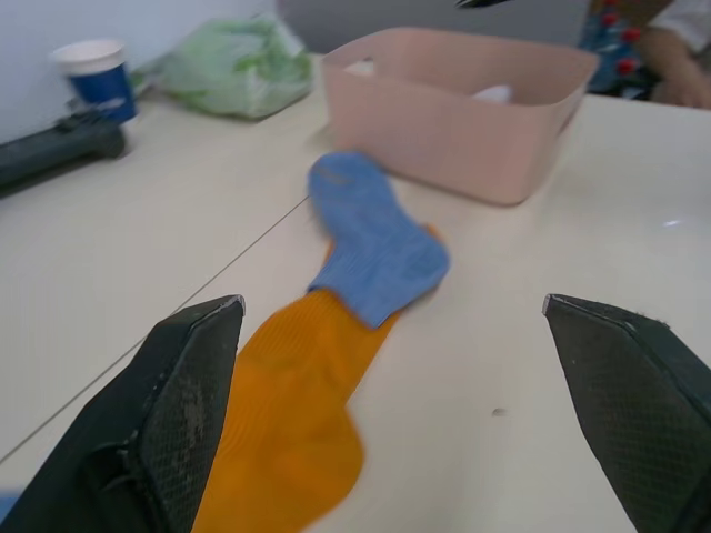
From pixel 634,422 to the blue sock at 371,238 it is 26.7 cm.
In this image, the depth of the blue sock at 371,238 is roughly 33.2 cm.
Taking depth into account, pixel 583,416 and pixel 364,516 are 15.7 cm apart.
The camera is separated from pixel 660,364 by 6.6 cm.
Between pixel 634,422 and pixel 353,229, the one lying at greater depth is pixel 353,229.
Between pixel 400,463 and pixel 582,393, the nearer to the camera turns out to be pixel 582,393.
Looking at pixel 583,416 and pixel 364,516, the one further back is pixel 364,516.
